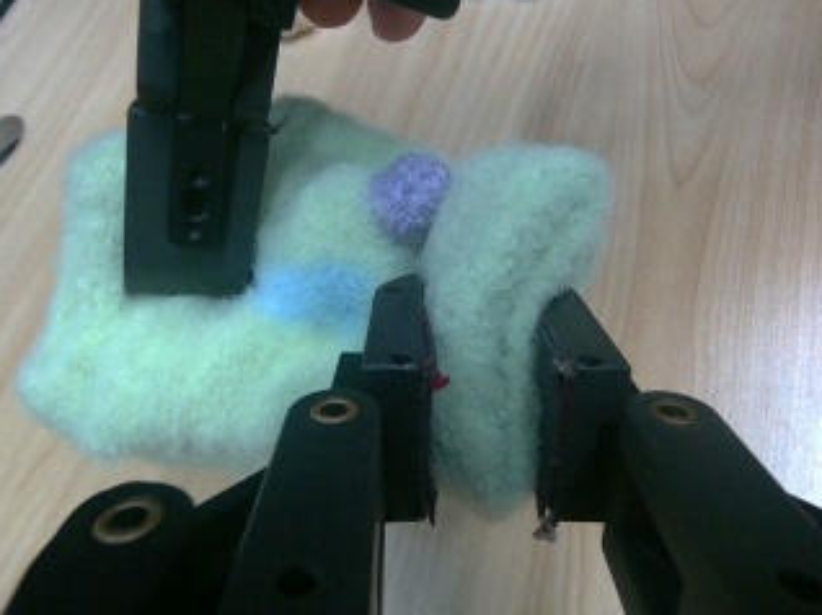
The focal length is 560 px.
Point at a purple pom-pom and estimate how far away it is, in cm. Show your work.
Pixel: (412, 192)
Endpoints: (387, 235), (422, 154)
Apparent span = √((422 − 387)² + (235 − 154)²) = 88 px
True span ≈ 1.6 cm
Depth = focal length × true span ÷ apparent span = 560 × 1.6 ÷ 88 = 10.2 cm
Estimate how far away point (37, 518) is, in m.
0.218
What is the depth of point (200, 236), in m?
0.091
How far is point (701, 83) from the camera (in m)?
0.211
